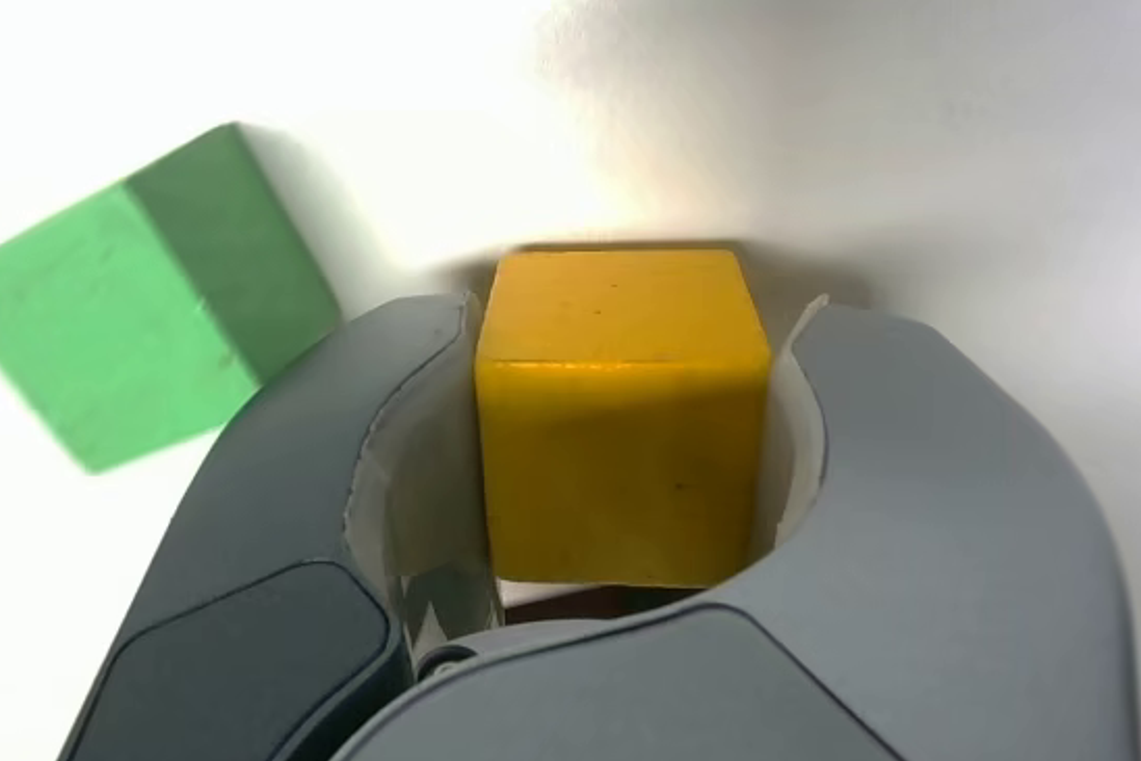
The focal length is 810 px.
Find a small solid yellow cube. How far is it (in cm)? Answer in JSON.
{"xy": [626, 408], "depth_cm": 10.8}
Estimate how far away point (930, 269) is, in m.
0.144
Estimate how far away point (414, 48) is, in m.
0.136
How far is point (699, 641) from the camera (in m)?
0.060
